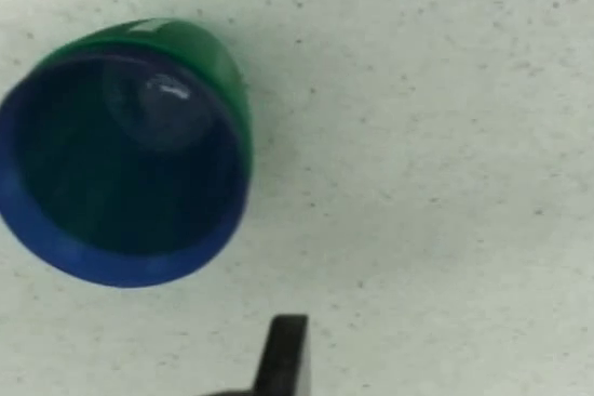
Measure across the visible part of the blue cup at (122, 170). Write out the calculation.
Real size ~ 8.6 cm
Edge pixels: (97, 31), (143, 286)
Size in pixels = sqrt((143 - 97)**2 + (286 - 31)**2) = 259 px
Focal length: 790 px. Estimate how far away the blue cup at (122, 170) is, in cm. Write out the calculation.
Distance = focal length * real size / size in pixels = 790 * 8.6 / 259 = 26.2 cm
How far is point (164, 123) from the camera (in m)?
0.33
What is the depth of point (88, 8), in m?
0.31
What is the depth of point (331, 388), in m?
0.41
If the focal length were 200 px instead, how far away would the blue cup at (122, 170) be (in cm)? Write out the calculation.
Distance = focal length * real size / size in pixels = 200 * 8.6 / 259 = 6.6 cm
